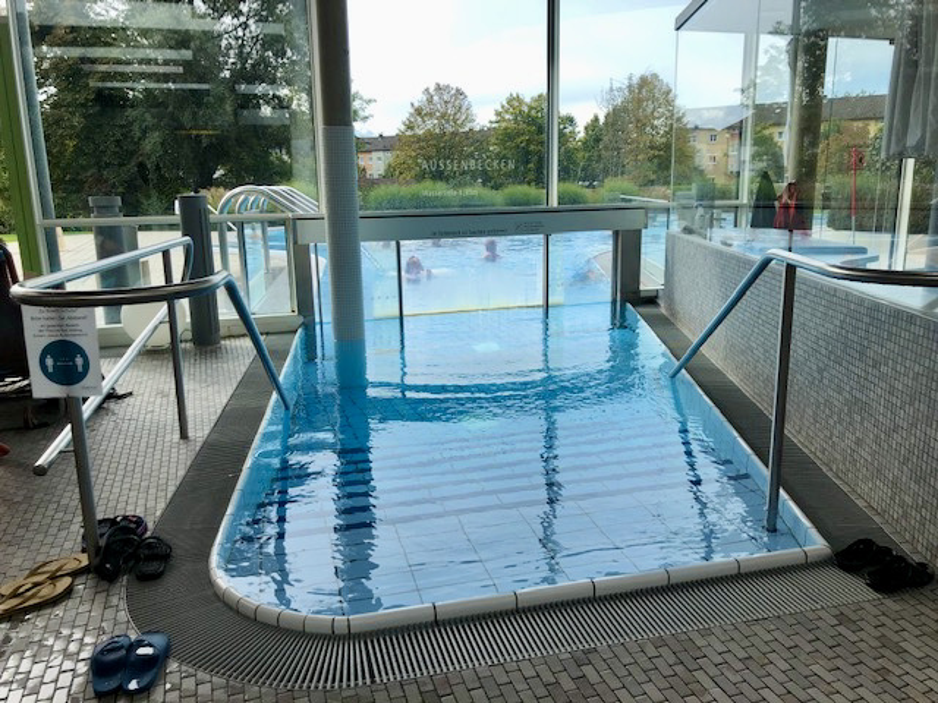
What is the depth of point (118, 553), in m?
2.657
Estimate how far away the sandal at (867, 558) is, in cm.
256.8
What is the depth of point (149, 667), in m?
2.040
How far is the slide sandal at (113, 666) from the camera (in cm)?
206.8
